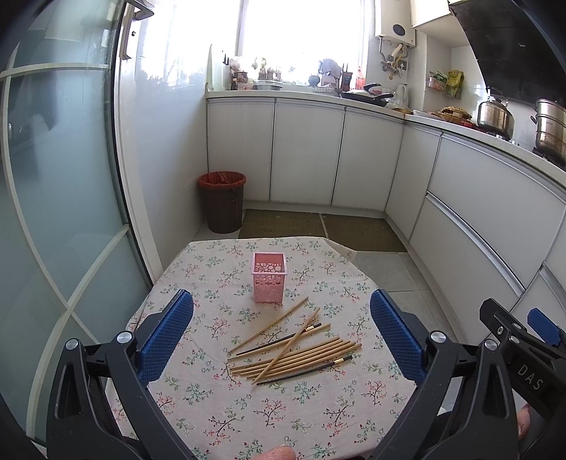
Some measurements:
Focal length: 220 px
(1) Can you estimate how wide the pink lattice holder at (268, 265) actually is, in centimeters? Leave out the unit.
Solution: 6.9
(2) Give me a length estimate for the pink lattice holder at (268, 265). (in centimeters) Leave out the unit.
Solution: 12.0
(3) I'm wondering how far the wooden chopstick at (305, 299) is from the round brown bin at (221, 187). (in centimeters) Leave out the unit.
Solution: 73.3
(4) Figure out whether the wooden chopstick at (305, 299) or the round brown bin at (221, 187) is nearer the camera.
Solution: wooden chopstick
